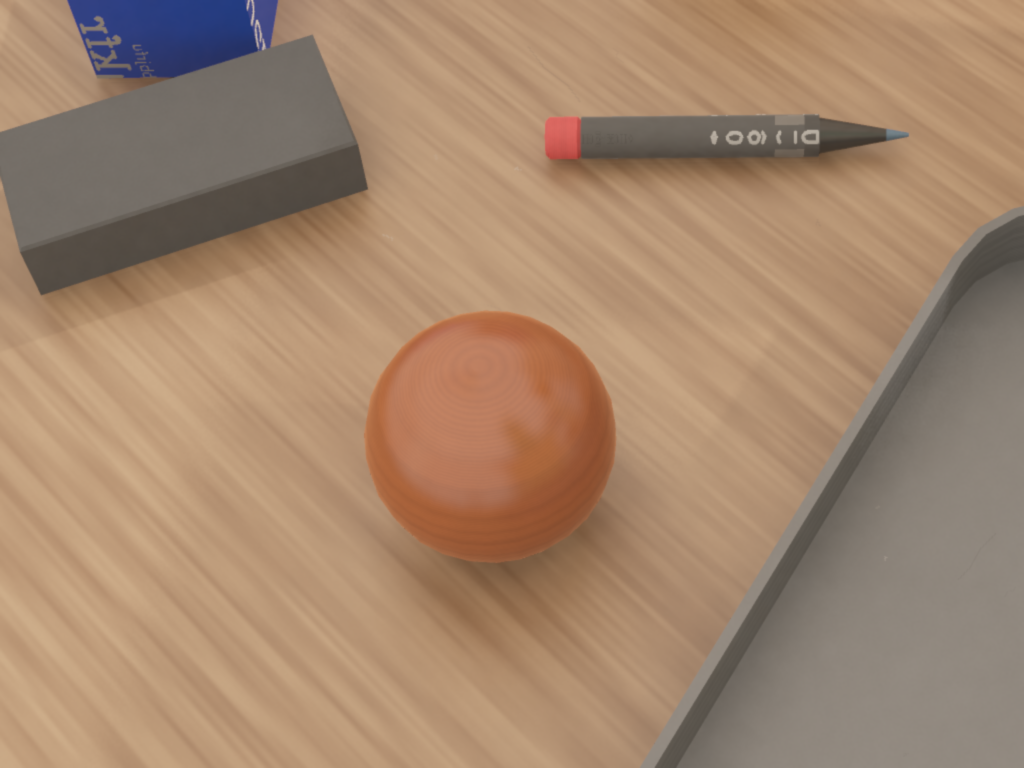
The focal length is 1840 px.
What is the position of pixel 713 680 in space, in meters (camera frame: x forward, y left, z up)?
(0.392, -0.043, -0.063)

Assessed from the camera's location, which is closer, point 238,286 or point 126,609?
point 126,609

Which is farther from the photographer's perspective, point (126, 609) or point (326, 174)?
point (326, 174)

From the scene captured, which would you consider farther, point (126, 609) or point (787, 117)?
point (787, 117)

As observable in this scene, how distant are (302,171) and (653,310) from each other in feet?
0.324

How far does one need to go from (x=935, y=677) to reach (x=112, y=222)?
0.232 metres

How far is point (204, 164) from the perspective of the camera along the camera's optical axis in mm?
479

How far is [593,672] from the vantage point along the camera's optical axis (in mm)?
413

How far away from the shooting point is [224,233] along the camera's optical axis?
1.606 ft

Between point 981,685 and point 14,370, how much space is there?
25.0 centimetres

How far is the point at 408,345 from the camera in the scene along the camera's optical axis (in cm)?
40.9

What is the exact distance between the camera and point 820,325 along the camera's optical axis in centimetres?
46.0

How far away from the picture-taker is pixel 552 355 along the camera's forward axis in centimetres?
39.9

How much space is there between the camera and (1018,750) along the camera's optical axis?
392mm

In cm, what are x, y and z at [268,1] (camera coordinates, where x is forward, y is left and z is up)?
(52.5, 6.9, 10.9)

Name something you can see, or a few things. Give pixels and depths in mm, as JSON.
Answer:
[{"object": "ball", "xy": [490, 436], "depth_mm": 388}]

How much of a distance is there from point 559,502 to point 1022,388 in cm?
12.3

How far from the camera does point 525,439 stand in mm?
389
